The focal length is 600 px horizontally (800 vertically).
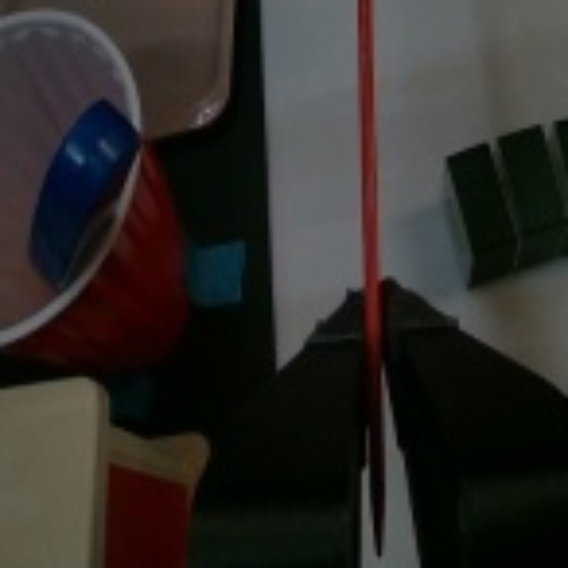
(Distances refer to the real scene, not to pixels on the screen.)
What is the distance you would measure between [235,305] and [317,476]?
0.210 metres

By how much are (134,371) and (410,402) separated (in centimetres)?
20.3

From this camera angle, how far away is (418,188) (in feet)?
0.886

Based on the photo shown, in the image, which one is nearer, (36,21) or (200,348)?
(36,21)

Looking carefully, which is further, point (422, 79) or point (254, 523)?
point (422, 79)

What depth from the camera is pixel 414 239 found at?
26.5 cm

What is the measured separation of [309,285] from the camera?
10.88 inches

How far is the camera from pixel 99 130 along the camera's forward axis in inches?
7.73

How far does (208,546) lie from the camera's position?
7.4 cm

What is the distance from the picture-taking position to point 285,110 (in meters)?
0.305

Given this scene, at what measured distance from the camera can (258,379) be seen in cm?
27.2

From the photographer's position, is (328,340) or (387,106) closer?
(328,340)

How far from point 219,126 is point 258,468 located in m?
0.251

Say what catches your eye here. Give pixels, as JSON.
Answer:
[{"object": "blue knife", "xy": [95, 165]}, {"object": "dark green sushi roll", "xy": [566, 180]}]

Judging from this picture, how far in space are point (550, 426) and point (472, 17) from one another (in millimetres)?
245

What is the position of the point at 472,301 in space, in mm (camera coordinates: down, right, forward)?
(6, 81, 252)

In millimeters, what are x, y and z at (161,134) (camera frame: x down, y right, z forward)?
(-59, -63, 320)

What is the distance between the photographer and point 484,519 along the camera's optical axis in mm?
71
